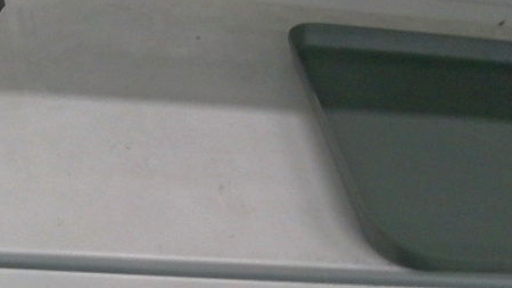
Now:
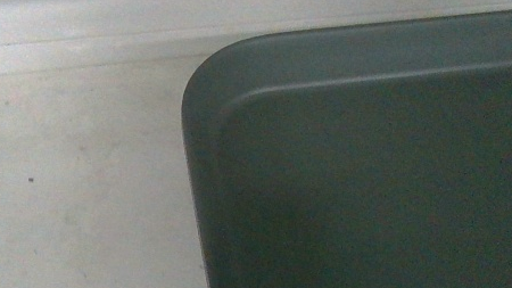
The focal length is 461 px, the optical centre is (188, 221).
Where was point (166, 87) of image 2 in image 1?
[281, 14]
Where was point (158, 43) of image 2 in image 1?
out of view
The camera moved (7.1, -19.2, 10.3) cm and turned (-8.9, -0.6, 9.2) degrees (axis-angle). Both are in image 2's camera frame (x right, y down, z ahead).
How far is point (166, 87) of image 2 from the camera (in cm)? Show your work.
In image 1: (281, 14)
Lens distortion: small
Corrected for the turn = (281, 14) rotated by (8.9, 0.6, -9.2) degrees = (251, -94)
Parallax in y = -94 − 87 = -181 px
Pixels from centre = -94 − 221 = -315 px
Depth = (focal length × move down − pixels from centre × move ahead) ÷ parallax = (461 × (-19.2) − (-315) × 10.3) ÷ (-181) = (-8851.2 − (-3244.5)) ÷ (-181) = -5606.7 ÷ (-181) = 31.0 cm
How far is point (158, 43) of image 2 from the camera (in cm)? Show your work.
In image 1: out of view, so can't triangulate
Depth by eye ≈ 31.4 cm
